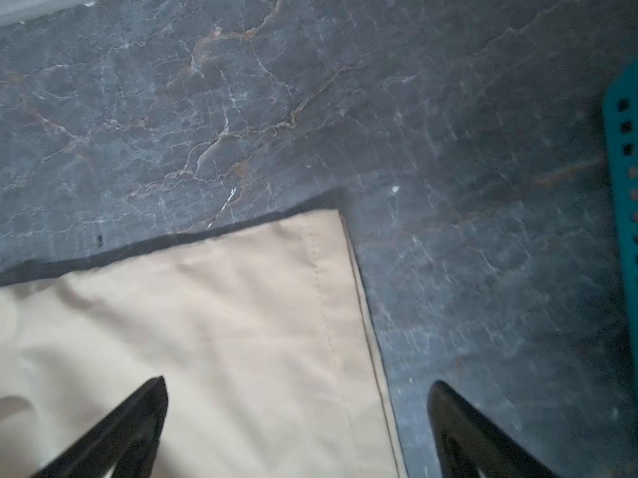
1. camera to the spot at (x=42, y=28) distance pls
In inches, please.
about 7.8 in
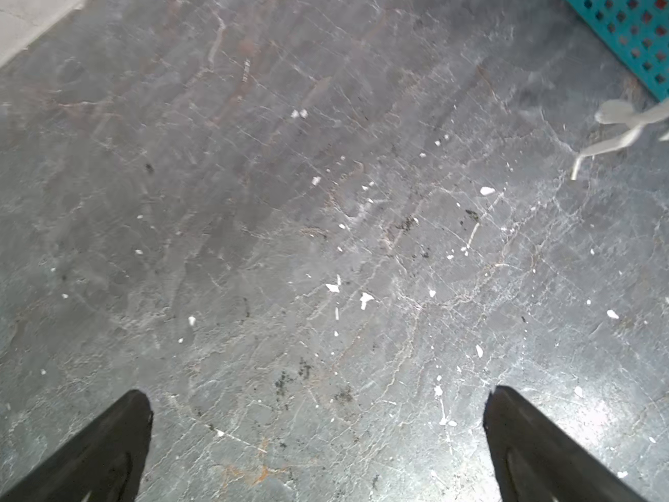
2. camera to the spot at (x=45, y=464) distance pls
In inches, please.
about 2.8 in
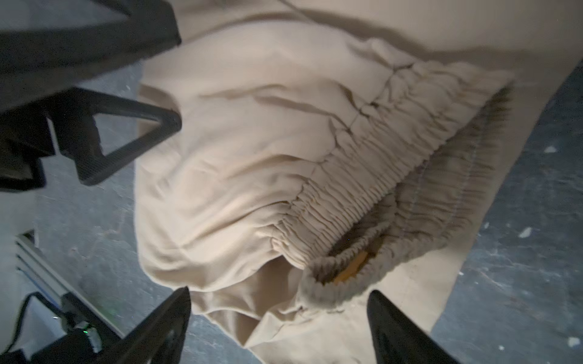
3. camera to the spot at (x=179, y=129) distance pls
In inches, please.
about 6.5 in
